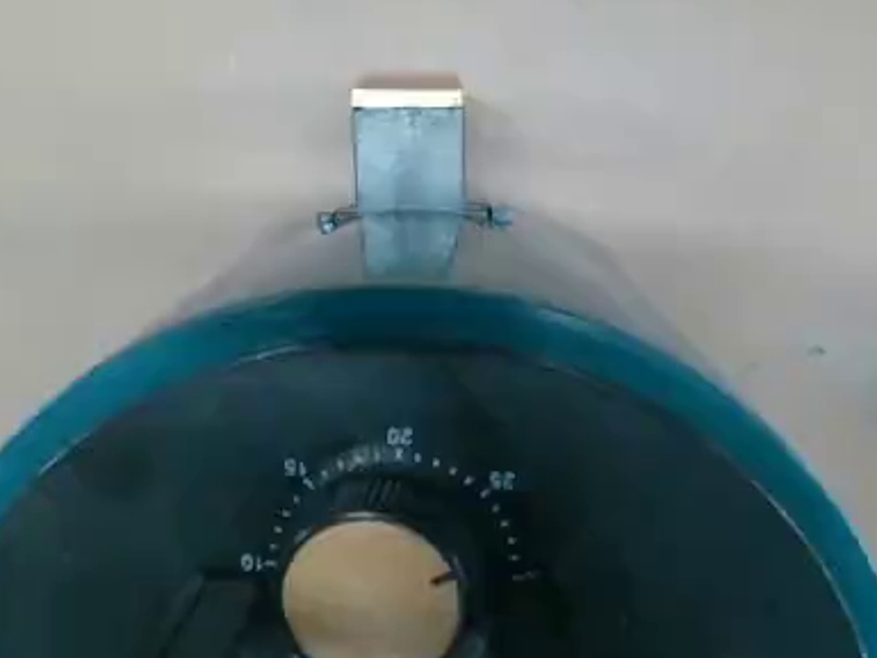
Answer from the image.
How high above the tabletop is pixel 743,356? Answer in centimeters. 0.0 centimetres
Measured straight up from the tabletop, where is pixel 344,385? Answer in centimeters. 26.5 centimetres
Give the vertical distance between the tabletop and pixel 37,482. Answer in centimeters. 26.4 centimetres
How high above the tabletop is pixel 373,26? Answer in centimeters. 0.0 centimetres
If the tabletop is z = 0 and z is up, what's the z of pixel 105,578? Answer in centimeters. 26.5 centimetres
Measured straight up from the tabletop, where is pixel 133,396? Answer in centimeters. 26.4 centimetres
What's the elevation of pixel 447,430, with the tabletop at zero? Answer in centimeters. 26.5 centimetres
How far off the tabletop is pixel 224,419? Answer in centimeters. 26.5 centimetres
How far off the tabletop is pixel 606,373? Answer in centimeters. 26.4 centimetres
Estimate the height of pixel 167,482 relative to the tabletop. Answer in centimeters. 26.5 centimetres
